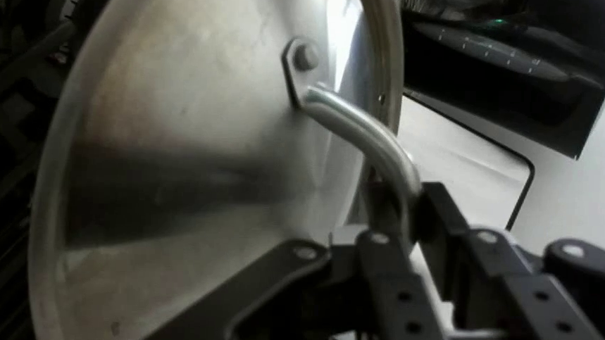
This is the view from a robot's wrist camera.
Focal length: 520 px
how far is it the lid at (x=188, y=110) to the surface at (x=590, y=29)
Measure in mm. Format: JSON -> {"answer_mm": 432}
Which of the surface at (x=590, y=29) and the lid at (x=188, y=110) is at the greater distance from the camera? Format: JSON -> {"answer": "surface at (x=590, y=29)"}
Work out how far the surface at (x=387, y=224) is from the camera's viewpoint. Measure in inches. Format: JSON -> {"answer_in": 6}
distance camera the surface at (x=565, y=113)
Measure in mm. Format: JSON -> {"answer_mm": 489}
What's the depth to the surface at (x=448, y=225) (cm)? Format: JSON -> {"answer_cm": 14}
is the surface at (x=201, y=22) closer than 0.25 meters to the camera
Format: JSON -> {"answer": true}
